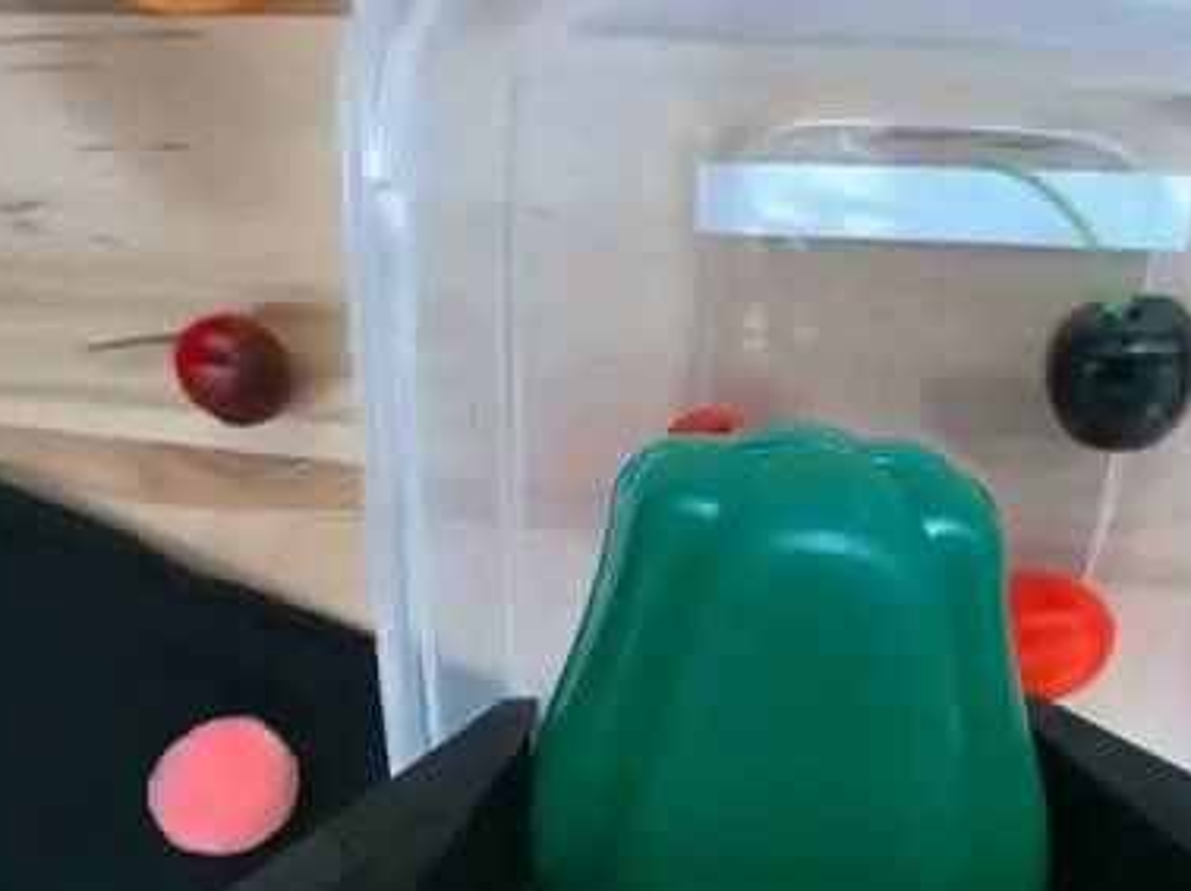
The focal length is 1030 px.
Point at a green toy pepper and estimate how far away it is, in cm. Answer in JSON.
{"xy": [786, 732], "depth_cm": 7.8}
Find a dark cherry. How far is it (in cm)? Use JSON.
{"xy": [1126, 366], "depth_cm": 15.9}
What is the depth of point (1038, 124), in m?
0.17
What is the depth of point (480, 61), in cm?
18.8
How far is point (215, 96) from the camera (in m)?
0.20
